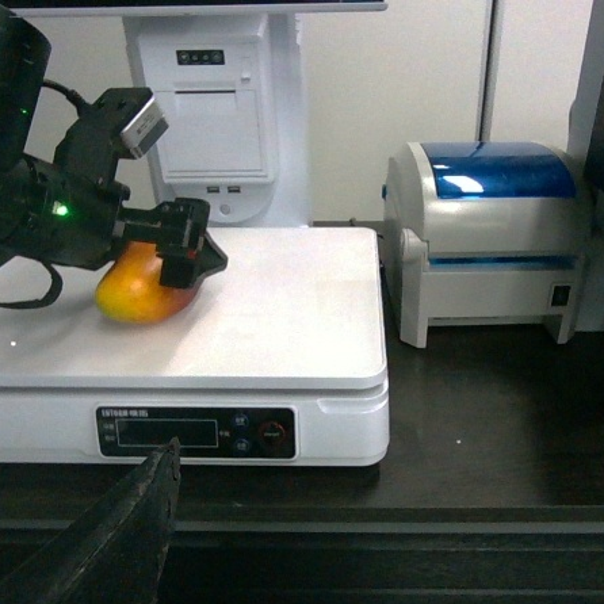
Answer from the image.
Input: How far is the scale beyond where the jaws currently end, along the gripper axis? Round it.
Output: 21 centimetres
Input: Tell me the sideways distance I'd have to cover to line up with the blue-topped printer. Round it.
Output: 11 centimetres right
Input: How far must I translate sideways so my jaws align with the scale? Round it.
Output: 12 centimetres left
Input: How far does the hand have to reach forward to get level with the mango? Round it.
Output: 26 centimetres
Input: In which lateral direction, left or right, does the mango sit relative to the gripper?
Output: left
